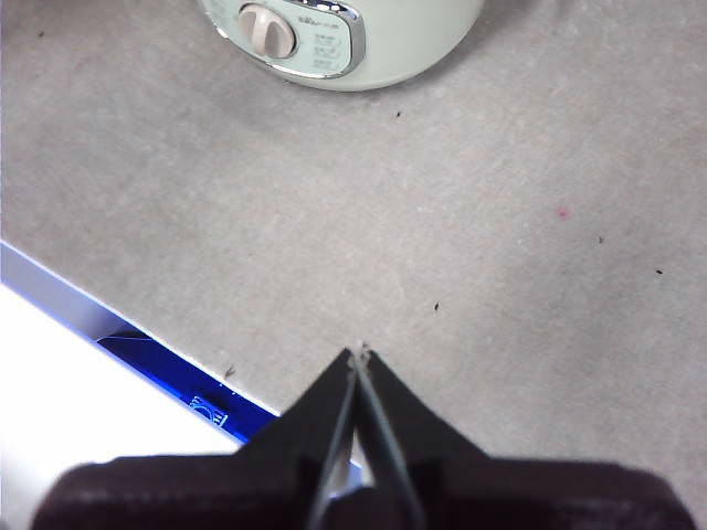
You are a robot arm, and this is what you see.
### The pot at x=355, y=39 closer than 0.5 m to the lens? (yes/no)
yes

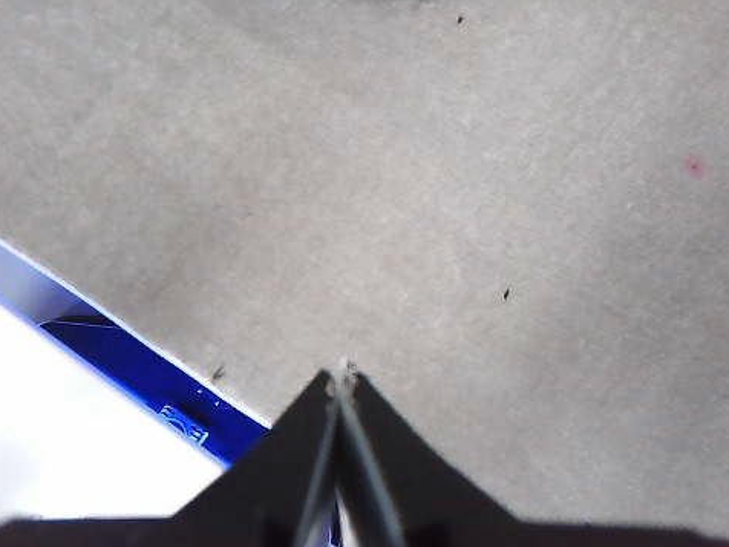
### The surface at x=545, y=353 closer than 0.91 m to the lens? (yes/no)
yes

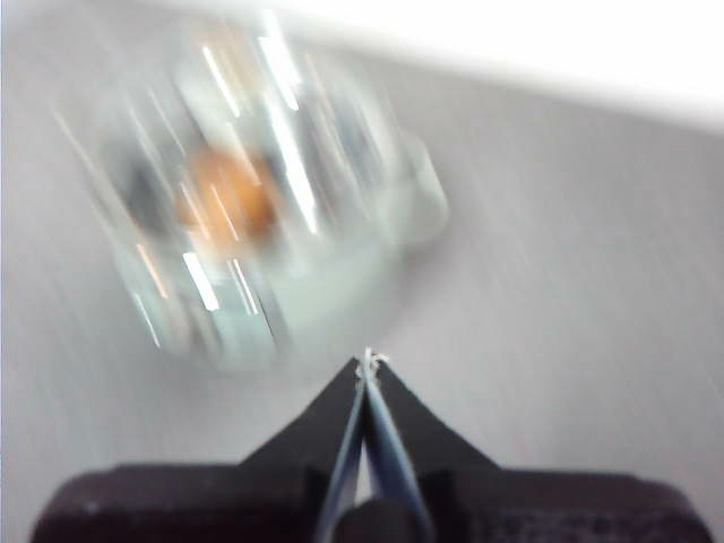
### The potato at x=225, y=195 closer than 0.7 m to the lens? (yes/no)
yes

